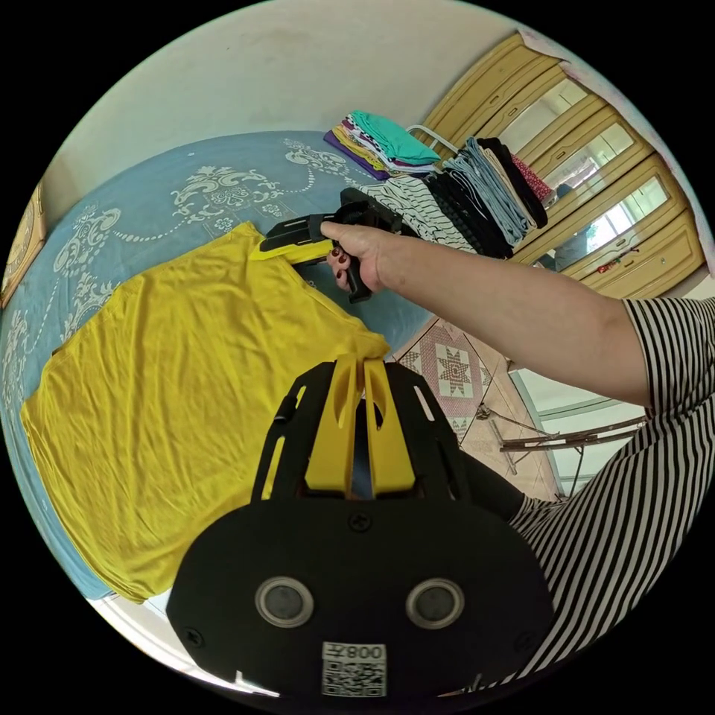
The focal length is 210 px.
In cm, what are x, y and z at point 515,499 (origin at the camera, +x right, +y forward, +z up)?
(27.0, 25.5, -23.6)

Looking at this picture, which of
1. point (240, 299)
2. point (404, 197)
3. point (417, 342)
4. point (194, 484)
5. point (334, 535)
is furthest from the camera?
point (417, 342)

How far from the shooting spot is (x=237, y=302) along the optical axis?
1.040ft

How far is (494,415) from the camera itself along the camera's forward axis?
139.4cm

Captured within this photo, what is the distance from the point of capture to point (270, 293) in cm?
34.3

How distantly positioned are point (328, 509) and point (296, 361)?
0.286 metres

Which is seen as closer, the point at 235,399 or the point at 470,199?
the point at 235,399

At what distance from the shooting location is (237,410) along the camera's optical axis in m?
0.278

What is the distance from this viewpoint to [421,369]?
1279mm

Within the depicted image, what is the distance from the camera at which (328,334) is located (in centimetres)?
34.7

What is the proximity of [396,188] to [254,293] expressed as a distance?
23.78 inches

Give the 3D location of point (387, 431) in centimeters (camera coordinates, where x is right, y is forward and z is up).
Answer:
(1.1, 7.8, -2.6)

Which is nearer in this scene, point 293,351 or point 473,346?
point 293,351

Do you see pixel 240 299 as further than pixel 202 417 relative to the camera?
Yes

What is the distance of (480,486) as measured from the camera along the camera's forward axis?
25.7 centimetres

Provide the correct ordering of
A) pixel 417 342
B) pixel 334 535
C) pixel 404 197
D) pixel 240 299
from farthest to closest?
1. pixel 417 342
2. pixel 404 197
3. pixel 240 299
4. pixel 334 535

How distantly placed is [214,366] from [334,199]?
0.575 meters

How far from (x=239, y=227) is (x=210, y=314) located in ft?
0.761

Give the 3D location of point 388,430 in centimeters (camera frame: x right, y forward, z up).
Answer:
(1.1, 7.9, -2.6)

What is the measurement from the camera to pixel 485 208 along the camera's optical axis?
0.607 meters

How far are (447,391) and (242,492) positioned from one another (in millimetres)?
1331

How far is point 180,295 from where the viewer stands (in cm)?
27.9

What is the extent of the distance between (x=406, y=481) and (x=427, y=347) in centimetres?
137.8
